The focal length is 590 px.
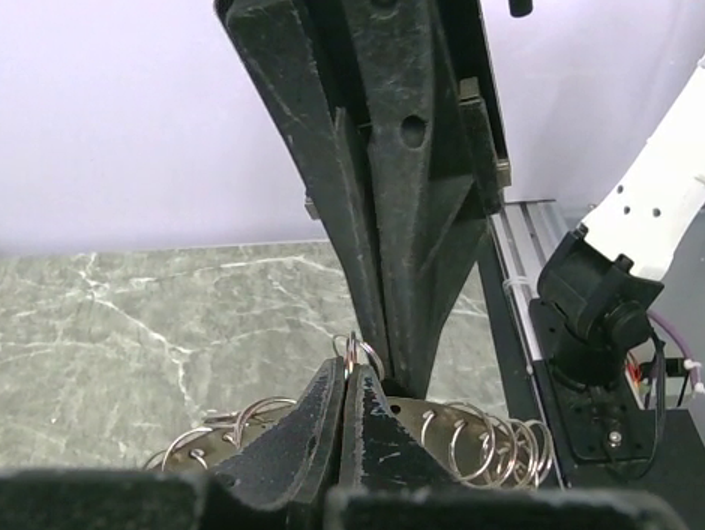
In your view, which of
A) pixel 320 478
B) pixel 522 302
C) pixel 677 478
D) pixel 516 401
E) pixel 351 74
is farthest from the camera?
pixel 522 302

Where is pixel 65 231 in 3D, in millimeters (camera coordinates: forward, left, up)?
(811, 388, 43)

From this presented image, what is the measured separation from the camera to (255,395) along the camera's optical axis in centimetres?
56.7

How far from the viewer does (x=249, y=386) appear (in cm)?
57.6

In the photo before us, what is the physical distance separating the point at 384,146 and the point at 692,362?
509mm

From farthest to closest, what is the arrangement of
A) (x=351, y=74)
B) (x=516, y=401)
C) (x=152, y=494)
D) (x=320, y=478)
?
(x=516, y=401) > (x=351, y=74) > (x=320, y=478) > (x=152, y=494)

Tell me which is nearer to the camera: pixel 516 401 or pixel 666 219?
pixel 666 219

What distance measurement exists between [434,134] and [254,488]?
116mm

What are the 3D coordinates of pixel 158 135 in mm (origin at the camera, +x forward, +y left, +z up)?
(722, 232, 153)

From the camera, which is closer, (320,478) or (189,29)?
(320,478)

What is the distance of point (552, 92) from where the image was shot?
2.249ft

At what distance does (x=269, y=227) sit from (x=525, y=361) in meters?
0.39

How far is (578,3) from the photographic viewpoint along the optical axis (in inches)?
24.59

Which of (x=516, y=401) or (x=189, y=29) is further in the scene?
(x=189, y=29)

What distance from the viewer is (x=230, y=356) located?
609 mm

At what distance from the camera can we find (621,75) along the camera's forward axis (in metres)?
0.67

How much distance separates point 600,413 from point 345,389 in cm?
45.2

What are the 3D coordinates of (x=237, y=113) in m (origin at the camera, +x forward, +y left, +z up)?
(0.702, 0.133, 0.175)

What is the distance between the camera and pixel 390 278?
0.17 meters

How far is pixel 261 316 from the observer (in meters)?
0.65

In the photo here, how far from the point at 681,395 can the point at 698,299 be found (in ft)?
0.48

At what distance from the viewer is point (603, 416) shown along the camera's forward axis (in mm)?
499

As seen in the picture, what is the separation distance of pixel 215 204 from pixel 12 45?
274 mm
